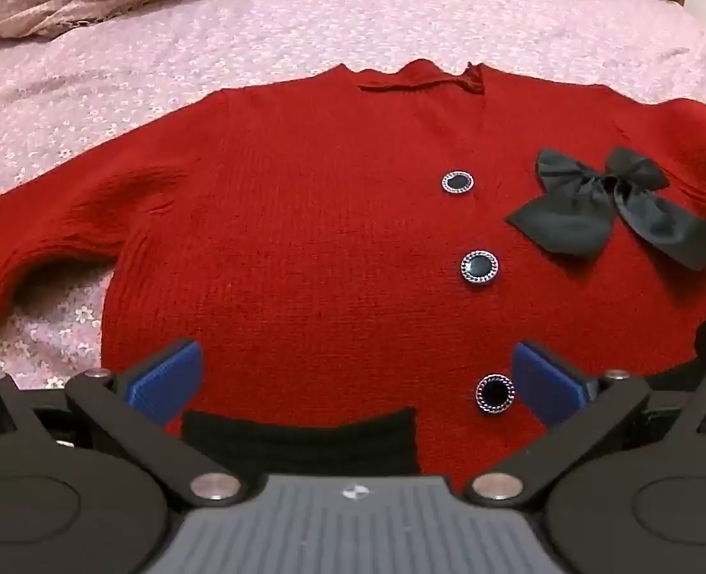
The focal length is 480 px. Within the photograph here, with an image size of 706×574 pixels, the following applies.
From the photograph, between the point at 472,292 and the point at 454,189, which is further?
the point at 454,189

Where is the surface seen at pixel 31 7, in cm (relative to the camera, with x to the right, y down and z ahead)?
(-50.5, -41.3, 51.9)

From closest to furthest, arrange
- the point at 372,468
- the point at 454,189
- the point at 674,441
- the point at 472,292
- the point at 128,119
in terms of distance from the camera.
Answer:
1. the point at 674,441
2. the point at 372,468
3. the point at 472,292
4. the point at 454,189
5. the point at 128,119

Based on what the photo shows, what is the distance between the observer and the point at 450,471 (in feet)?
0.748

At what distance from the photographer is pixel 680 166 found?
0.321 meters

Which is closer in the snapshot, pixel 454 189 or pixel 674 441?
pixel 674 441

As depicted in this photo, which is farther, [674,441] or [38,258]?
[38,258]

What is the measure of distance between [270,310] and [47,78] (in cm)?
44.2

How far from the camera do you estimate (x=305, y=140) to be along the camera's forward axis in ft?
1.107

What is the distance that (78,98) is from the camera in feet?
1.343

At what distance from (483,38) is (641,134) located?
238mm

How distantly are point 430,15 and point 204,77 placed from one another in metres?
0.309

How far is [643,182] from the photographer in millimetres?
308

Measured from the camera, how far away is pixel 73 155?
13.49 inches

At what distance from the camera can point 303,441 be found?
225 millimetres

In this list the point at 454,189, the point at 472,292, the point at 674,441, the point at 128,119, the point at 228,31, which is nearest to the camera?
the point at 674,441

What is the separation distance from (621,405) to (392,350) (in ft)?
0.562

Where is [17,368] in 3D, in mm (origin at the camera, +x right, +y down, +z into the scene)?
(-193, 53, 225)

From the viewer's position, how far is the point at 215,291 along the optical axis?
0.252 m

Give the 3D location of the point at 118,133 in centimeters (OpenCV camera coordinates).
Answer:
(-20.3, -12.7, 36.1)

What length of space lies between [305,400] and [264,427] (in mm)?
25

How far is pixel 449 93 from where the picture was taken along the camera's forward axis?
38.0 cm

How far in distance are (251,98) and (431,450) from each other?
302mm
